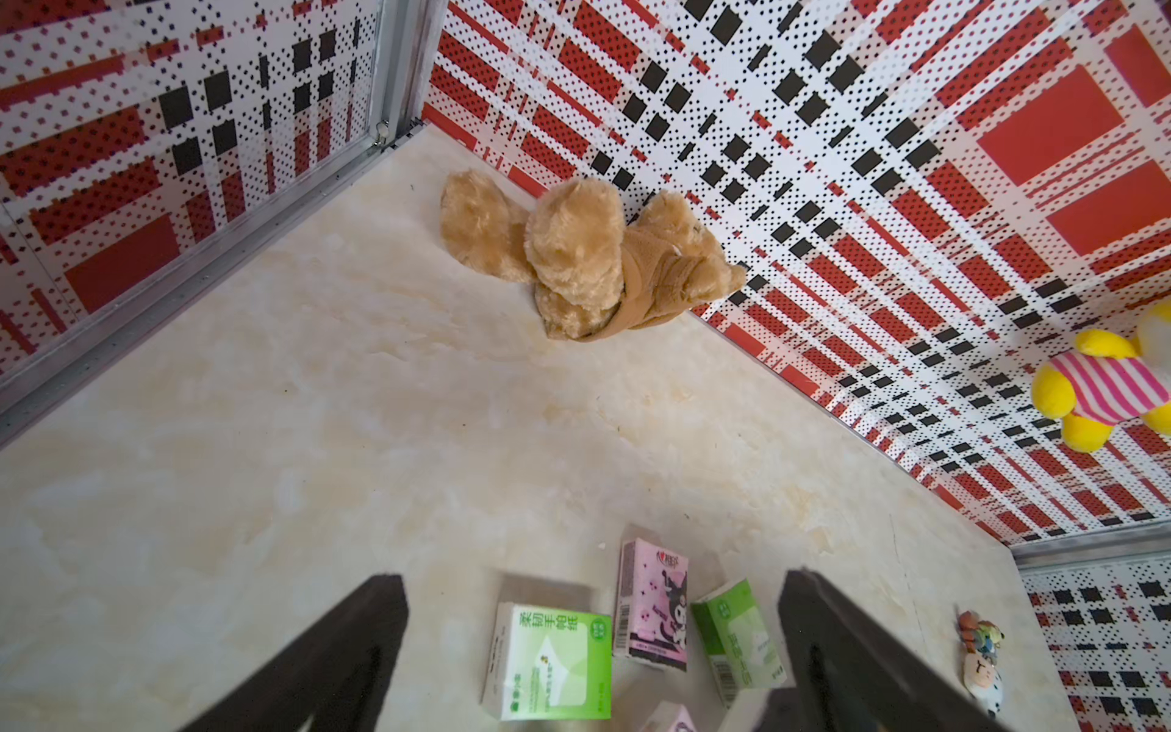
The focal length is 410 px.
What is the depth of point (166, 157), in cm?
26.3
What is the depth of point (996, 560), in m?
0.68
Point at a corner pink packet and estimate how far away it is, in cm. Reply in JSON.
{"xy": [652, 570], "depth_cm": 31.2}
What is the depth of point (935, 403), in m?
0.61
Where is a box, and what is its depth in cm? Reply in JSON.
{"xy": [551, 662], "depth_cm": 24.8}
